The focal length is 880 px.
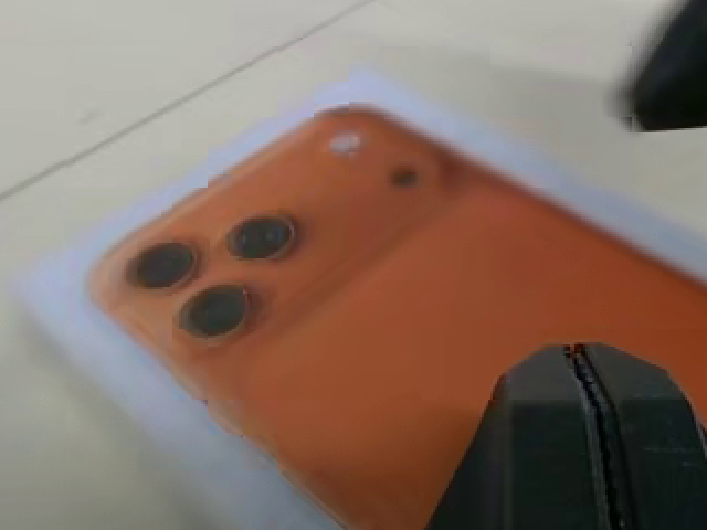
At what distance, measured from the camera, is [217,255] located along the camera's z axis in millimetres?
193

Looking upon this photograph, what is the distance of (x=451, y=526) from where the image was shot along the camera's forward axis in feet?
0.220

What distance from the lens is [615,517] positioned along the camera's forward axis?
0.063 m

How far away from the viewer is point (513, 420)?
0.236ft

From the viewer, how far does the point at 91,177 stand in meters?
0.277
